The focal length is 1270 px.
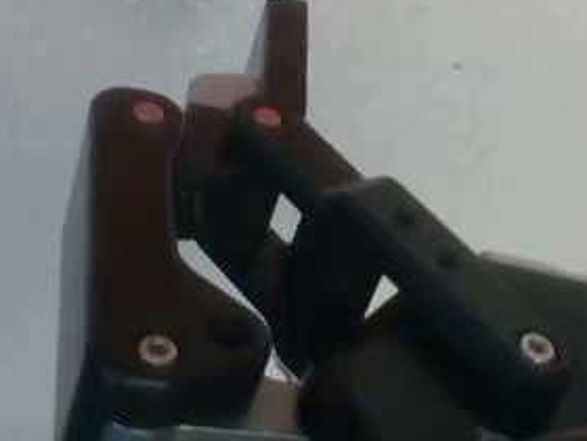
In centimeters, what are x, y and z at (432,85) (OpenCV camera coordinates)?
(6.1, -5.9, 55.6)

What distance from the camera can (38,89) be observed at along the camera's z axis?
21.37 inches

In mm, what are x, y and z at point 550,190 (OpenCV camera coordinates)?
(123, -15, 604)

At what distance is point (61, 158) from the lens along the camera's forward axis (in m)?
0.570

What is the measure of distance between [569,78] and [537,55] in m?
0.021

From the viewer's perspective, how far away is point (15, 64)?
0.534 meters

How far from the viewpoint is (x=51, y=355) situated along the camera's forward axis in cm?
65.9

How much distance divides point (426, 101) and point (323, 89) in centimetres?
4.7

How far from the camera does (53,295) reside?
24.75 inches

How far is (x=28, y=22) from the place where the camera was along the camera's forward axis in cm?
52.0

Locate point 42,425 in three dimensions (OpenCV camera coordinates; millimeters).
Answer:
(-136, 112, 699)

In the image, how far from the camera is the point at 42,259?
2.004ft

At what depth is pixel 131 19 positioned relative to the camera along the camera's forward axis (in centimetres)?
52.3

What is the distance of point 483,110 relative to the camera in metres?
0.568
